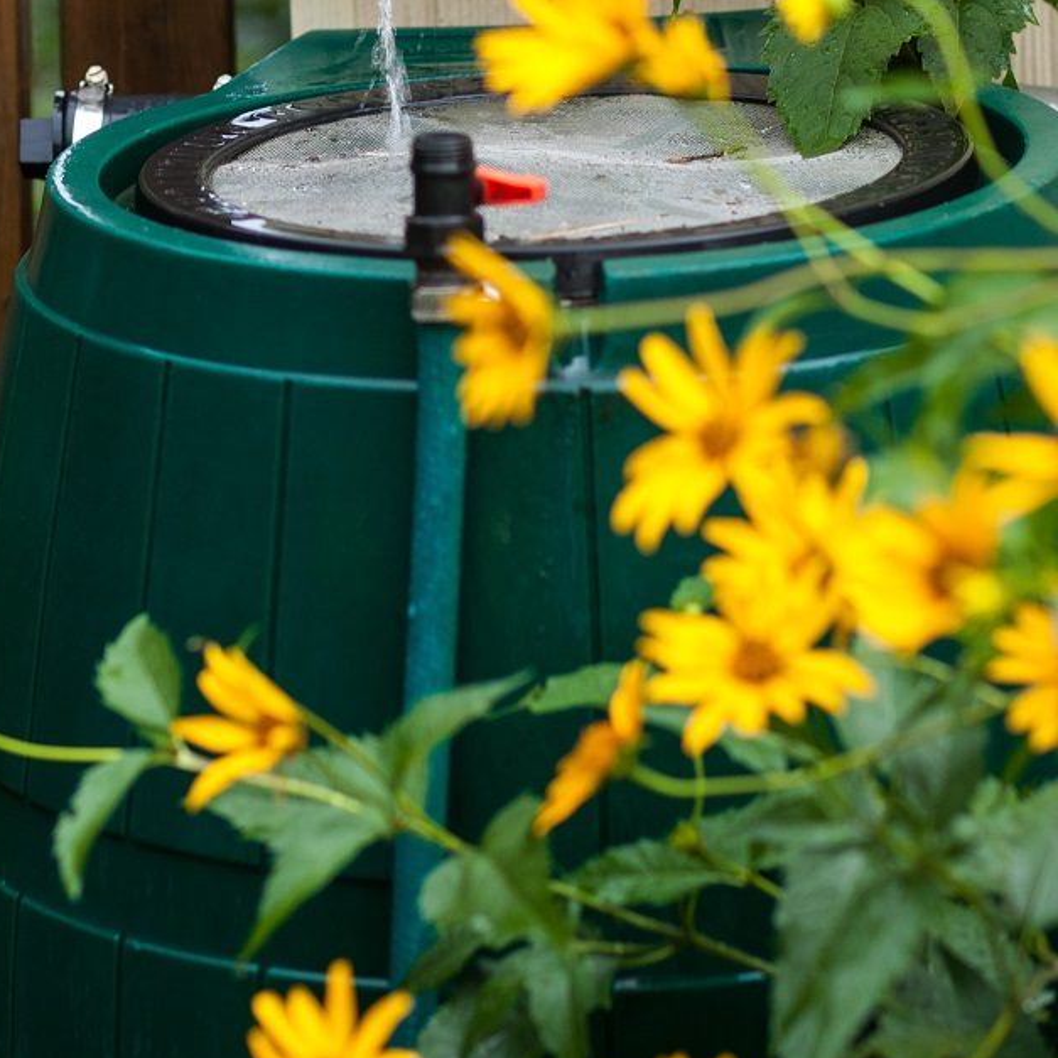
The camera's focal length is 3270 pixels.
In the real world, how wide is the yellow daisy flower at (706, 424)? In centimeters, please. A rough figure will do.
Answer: 6 cm
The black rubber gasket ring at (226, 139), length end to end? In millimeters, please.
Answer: 364 mm
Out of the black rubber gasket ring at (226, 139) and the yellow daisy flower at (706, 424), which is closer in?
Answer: the yellow daisy flower
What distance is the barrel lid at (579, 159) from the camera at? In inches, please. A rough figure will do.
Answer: 58 in
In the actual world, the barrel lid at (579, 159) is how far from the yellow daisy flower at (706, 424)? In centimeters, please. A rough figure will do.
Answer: 48 cm
